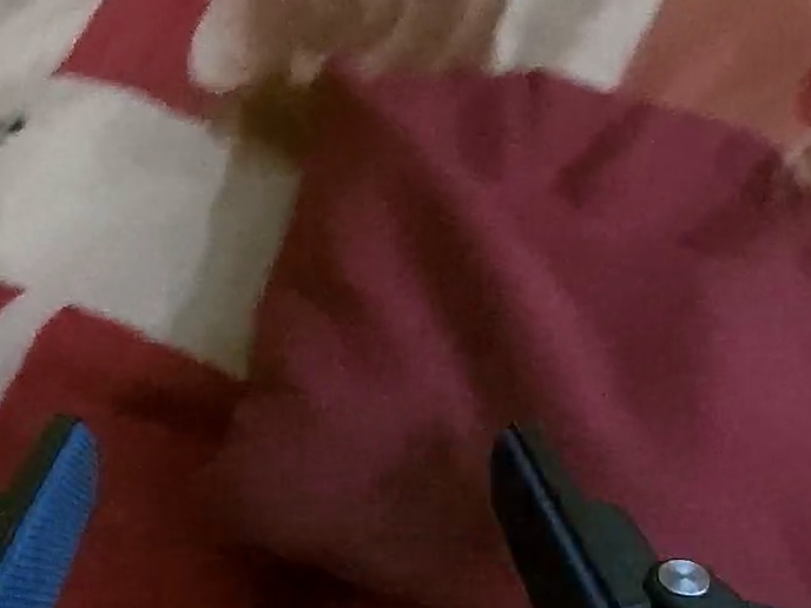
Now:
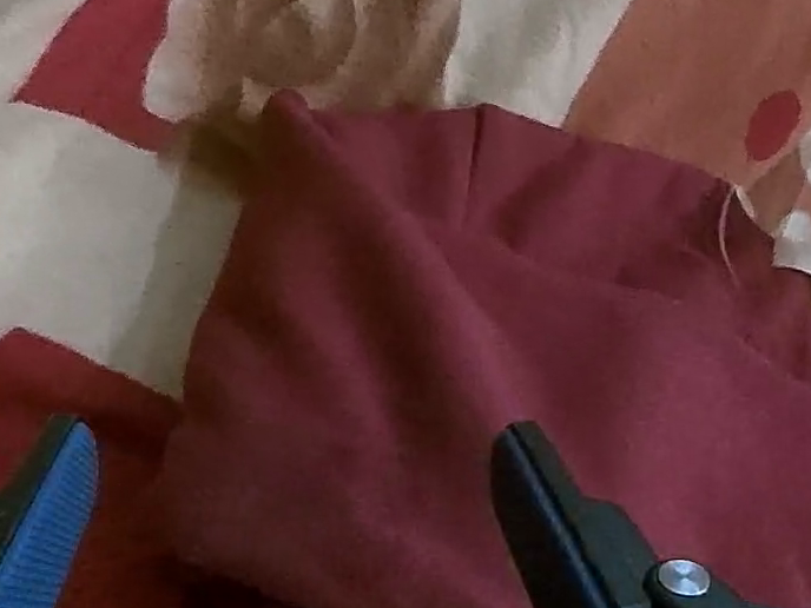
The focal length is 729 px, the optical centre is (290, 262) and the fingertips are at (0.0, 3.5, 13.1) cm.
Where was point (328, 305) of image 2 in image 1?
[394, 276]
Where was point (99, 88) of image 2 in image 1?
[146, 59]
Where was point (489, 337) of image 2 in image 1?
[566, 301]
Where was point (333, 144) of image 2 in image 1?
[392, 112]
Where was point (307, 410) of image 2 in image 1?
[374, 385]
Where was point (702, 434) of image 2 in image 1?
[767, 403]
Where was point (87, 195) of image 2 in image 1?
[138, 167]
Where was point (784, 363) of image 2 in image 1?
out of view
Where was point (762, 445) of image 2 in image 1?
out of view
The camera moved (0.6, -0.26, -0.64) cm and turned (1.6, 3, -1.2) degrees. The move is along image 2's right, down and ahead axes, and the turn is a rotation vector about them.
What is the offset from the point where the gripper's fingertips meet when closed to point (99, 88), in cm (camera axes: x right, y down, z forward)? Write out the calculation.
Match in image 1: (146, 59)
Lens distortion: too large to triangulate
Depth ≈ 23.1 cm
Right of the camera ≈ -6.3 cm
Down from the camera ≈ -5.8 cm
Offset = (right, down, depth) - fingertips = (-6.3, -5.8, 23.1) - (0.0, 3.5, 13.1) = (-6.3, -9.3, 10.0) cm
Between the fingers? no
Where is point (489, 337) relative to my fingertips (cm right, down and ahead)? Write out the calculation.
Match in image 1: (566, 301)
Lens distortion: too large to triangulate
Depth ≈ 16.1 cm
Right of the camera = (x - centre x) · depth / focal length = (489 - 290) · 16.1 / 729 = 4.4 cm
Down from the camera = (y - centre y) · depth / focal length = (337 - 262) · 16.1 / 729 = 1.7 cm
Offset = (right, down, depth) - fingertips = (4.4, 1.7, 16.1) - (0.0, 3.5, 13.1) = (4.4, -1.8, 3.0) cm
Between the fingers? no
